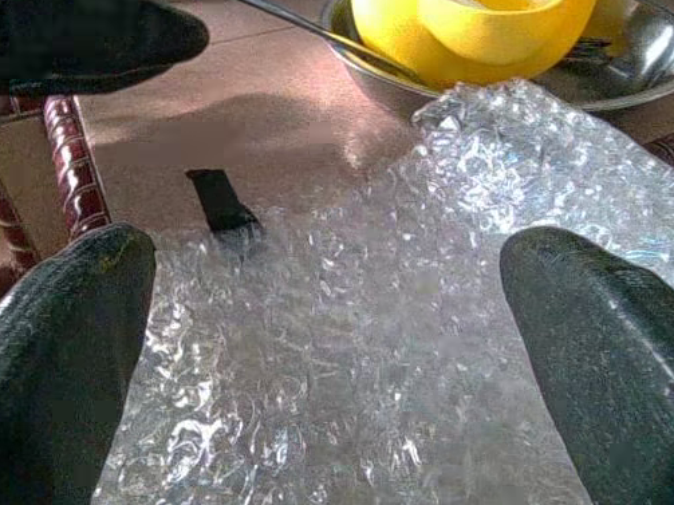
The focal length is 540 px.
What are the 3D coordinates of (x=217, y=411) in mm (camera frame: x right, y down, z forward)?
(-26, 35, 119)

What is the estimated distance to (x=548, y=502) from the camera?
0.100 m

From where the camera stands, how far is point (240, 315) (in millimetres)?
137

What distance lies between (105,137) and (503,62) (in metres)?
0.171

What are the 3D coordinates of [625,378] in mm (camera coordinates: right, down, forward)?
(35, 15, 68)

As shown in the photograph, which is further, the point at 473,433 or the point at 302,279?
the point at 302,279

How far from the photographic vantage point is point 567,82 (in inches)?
10.60

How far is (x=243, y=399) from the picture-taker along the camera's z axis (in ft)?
0.395

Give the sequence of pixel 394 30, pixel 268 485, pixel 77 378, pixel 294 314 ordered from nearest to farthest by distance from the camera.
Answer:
1. pixel 77 378
2. pixel 268 485
3. pixel 294 314
4. pixel 394 30

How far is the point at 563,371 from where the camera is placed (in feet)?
0.267

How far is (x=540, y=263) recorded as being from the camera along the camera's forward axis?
8.7 centimetres

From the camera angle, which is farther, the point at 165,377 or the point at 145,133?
the point at 145,133

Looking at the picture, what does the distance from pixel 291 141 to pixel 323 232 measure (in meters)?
0.087

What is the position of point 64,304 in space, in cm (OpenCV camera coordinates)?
(-3.4, 0.6, 6.6)

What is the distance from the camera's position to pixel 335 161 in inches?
8.53

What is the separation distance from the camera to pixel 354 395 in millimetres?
118

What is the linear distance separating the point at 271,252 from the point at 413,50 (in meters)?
0.117

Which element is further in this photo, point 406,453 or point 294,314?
point 294,314

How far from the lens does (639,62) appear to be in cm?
25.6

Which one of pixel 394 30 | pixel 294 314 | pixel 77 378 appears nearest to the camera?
pixel 77 378

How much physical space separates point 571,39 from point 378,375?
0.558ft

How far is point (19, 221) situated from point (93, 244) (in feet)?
0.867
